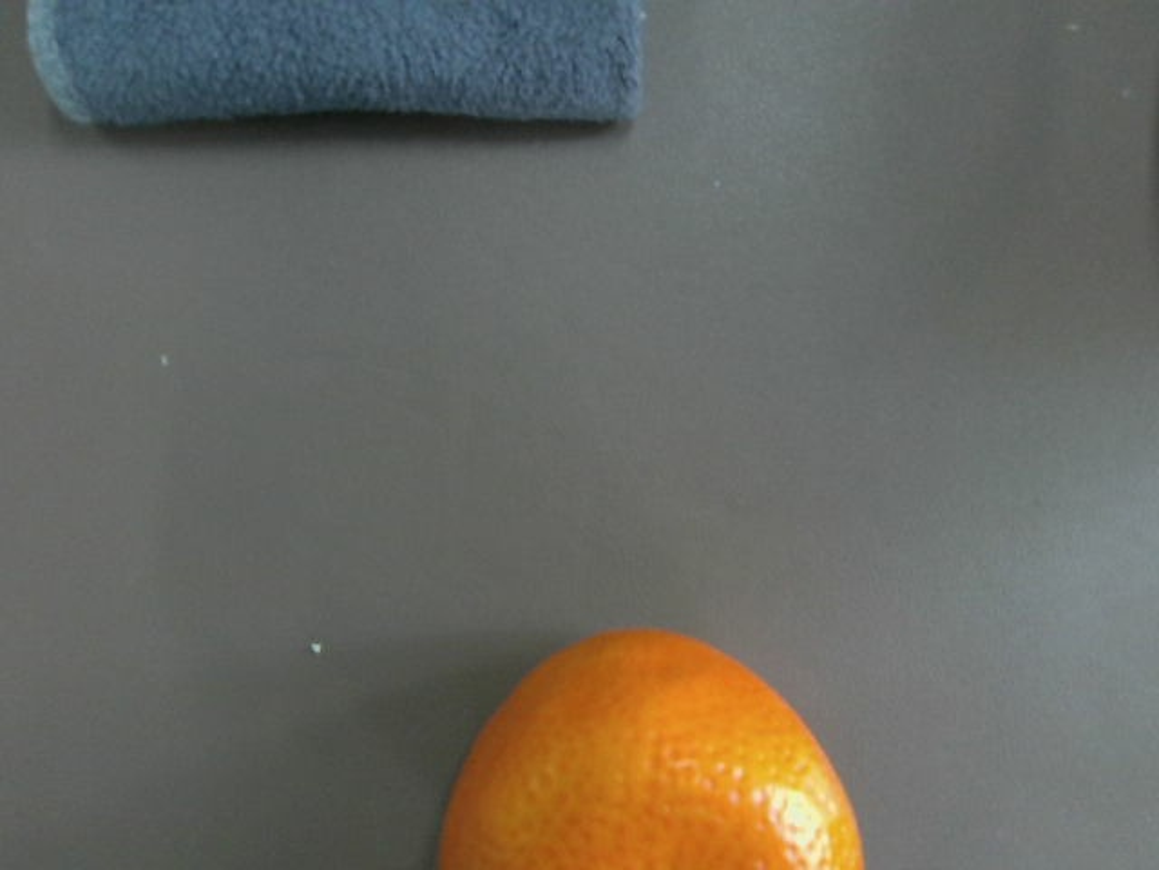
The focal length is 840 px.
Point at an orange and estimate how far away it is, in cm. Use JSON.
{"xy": [641, 753], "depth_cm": 12.4}
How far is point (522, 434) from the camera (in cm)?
17.8
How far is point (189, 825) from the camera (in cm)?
17.2
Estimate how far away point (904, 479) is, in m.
0.179
